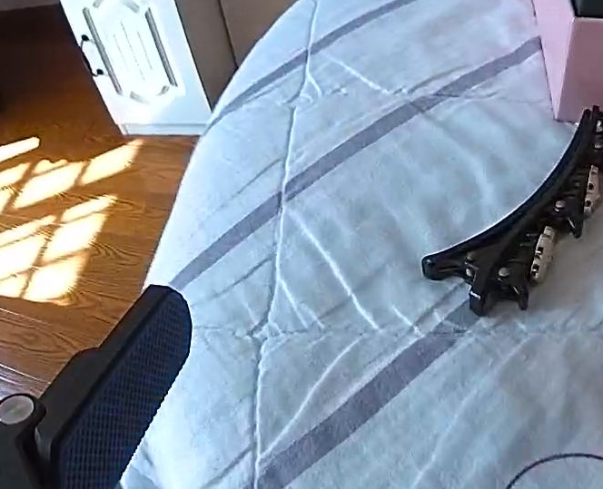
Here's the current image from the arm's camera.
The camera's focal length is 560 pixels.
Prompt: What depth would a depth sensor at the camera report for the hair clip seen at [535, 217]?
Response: approx. 151 mm

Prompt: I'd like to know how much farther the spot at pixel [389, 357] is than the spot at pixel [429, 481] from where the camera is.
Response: approx. 21 mm

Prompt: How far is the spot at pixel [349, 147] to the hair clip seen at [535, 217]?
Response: approx. 71 mm

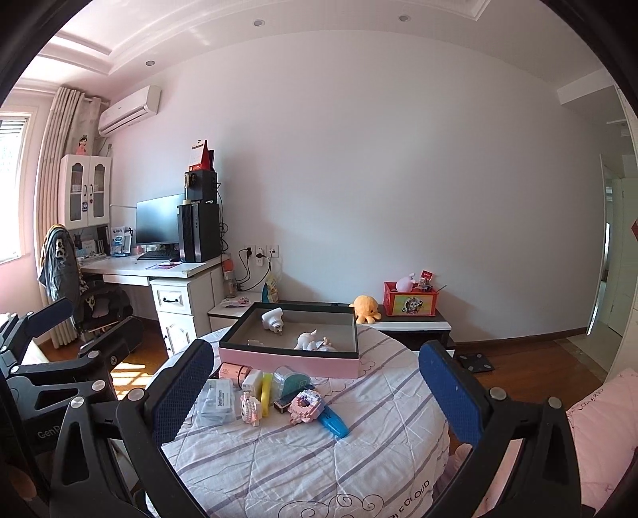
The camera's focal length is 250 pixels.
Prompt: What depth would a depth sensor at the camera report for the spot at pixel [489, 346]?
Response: approx. 1644 mm

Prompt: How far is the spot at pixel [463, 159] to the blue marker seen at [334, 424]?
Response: approx. 1834 mm

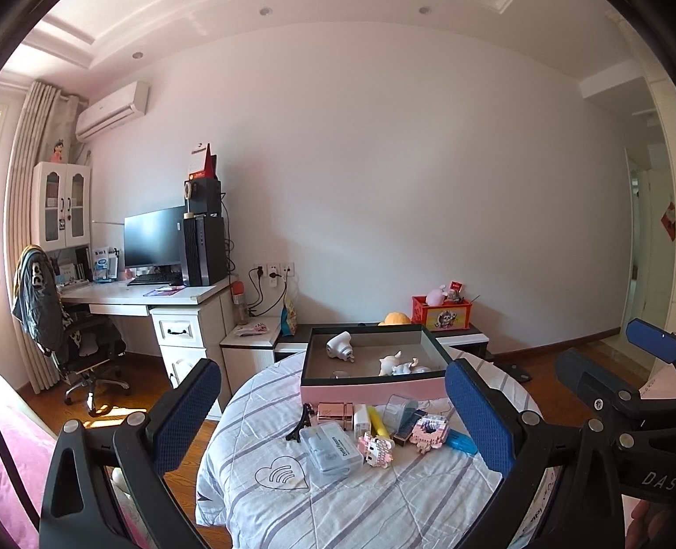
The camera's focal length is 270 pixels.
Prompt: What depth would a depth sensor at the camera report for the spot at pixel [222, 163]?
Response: approx. 1539 mm

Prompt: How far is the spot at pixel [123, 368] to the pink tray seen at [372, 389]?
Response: approx. 2256 mm

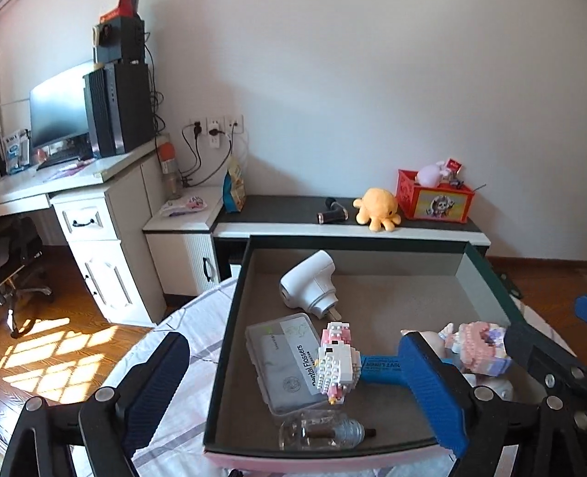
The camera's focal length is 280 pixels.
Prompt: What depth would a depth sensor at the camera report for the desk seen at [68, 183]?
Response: approx. 755 mm

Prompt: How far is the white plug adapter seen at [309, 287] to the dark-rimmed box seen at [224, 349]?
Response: approx. 106 mm

